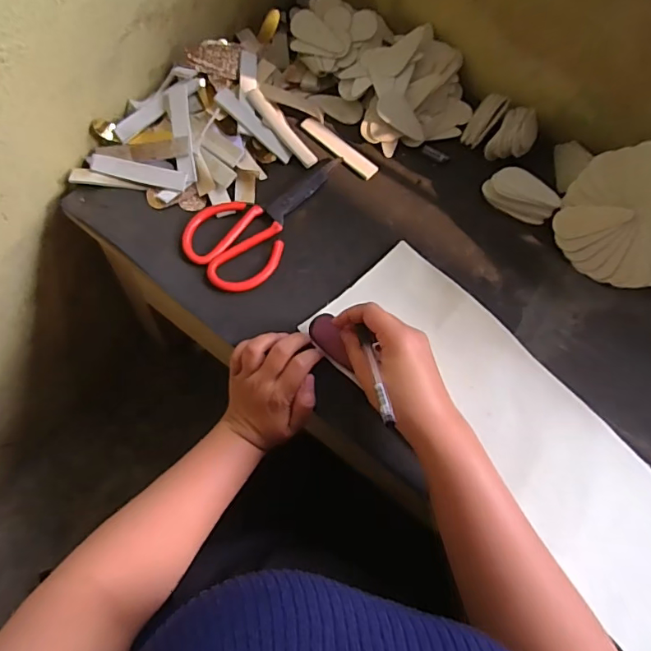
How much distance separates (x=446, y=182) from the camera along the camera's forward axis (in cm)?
56.2

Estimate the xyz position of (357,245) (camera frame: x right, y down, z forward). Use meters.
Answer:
(0.031, -0.088, 0.511)

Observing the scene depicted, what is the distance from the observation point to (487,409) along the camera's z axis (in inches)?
18.11

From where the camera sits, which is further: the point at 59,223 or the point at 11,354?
the point at 11,354

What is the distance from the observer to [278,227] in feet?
1.61

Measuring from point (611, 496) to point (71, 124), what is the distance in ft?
2.02

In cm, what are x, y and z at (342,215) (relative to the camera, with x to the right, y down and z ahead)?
(1.4, -12.3, 52.1)

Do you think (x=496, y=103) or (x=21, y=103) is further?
(x=496, y=103)

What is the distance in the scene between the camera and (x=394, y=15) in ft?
1.94

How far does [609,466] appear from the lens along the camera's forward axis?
0.46 metres

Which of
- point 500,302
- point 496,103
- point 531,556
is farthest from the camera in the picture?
point 496,103

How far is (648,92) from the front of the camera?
524mm

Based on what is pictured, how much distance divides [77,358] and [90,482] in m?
0.23

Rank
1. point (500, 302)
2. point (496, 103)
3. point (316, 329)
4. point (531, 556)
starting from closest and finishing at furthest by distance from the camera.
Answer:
point (531, 556) → point (316, 329) → point (500, 302) → point (496, 103)

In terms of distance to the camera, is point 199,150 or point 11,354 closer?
point 199,150

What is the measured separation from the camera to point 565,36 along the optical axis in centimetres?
52.1

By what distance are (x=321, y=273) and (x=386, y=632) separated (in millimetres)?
315

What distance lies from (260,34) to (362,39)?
0.458 ft

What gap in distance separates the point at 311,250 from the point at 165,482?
26.9 centimetres

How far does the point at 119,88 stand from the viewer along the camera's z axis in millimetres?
469

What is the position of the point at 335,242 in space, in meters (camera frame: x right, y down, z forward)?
(0.007, -0.092, 0.508)

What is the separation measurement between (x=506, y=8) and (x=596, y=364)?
1.264 ft

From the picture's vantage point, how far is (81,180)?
47.2 centimetres
